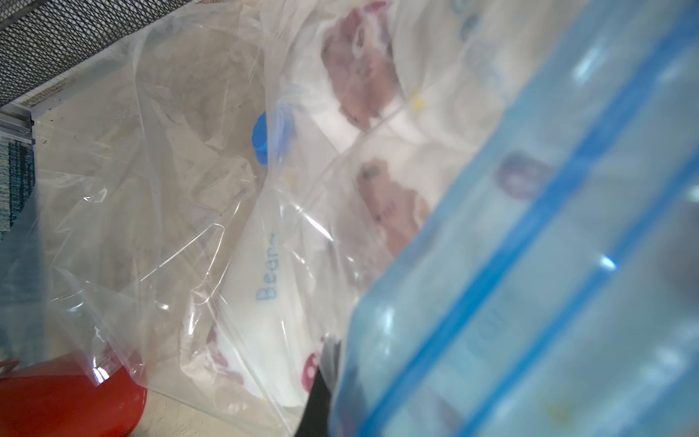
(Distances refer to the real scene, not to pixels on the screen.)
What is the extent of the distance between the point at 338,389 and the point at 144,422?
0.986 feet

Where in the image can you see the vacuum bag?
(151, 189)

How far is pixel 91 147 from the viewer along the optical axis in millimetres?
298

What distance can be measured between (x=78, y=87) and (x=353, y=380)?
0.469 m

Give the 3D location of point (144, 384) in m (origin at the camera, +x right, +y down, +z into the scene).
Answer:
(-0.197, 0.158, 0.241)

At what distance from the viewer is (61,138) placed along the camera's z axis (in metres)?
0.313

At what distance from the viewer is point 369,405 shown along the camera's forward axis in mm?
145

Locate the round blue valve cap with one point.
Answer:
(261, 138)

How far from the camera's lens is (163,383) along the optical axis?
238 millimetres

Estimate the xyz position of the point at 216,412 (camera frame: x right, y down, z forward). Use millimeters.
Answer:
(-117, 171, 224)

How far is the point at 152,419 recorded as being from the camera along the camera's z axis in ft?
0.790

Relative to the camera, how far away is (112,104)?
0.299 metres

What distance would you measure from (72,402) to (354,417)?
283 millimetres

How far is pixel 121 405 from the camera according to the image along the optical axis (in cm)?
22.3

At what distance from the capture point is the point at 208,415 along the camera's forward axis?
229 millimetres
